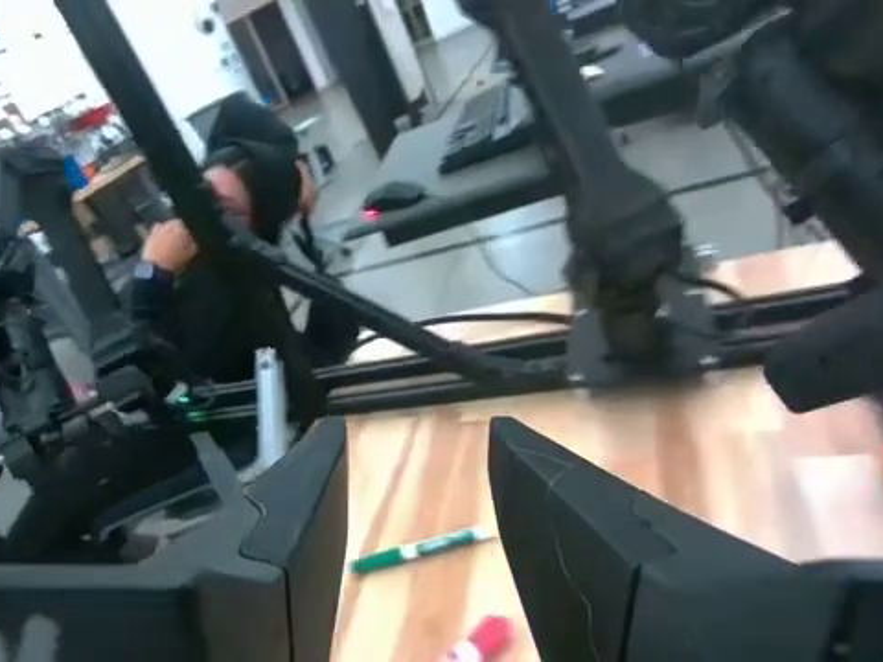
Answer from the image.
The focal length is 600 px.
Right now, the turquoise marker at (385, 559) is 40.0 centimeters from the gripper tips.
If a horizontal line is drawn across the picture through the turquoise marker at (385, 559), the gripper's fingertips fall above it.
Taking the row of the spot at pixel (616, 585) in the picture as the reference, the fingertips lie above it.
